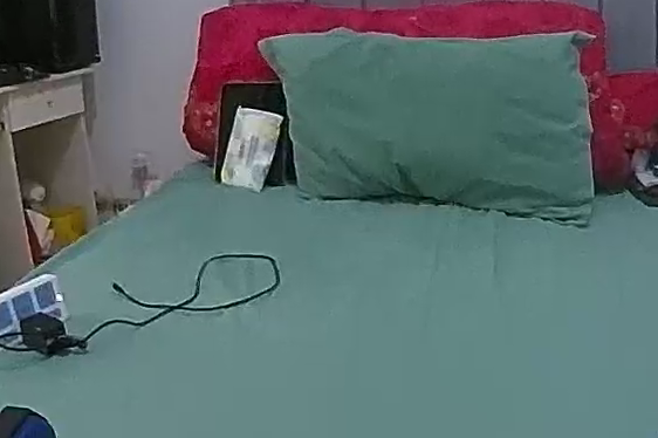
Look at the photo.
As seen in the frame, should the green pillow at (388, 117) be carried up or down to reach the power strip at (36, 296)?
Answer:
down
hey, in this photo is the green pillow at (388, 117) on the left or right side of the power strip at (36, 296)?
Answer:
right
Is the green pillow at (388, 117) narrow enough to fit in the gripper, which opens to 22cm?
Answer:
No.
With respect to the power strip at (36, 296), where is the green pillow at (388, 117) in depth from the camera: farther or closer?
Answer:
farther
